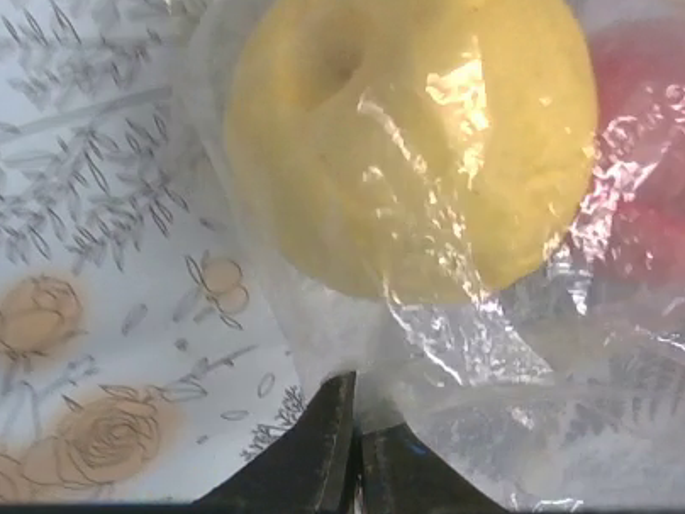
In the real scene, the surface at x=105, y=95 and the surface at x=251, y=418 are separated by 0.10 m, point to point.
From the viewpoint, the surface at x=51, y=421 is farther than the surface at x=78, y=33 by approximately 0.02 m.
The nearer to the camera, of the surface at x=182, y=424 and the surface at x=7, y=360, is the surface at x=7, y=360.
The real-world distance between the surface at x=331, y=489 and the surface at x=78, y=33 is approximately 0.11 m.
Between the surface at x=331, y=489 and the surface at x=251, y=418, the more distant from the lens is the surface at x=251, y=418.
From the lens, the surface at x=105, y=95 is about 0.15 m away.
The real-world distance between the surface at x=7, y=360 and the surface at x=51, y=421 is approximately 0.02 m.
